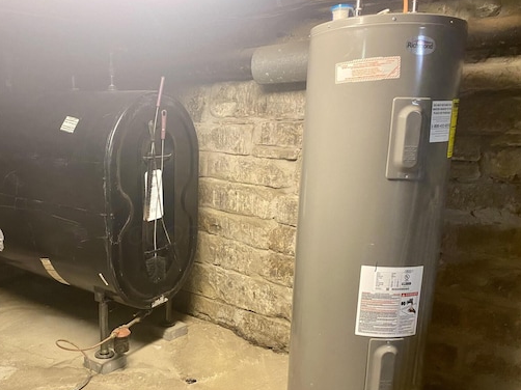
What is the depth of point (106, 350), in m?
2.371
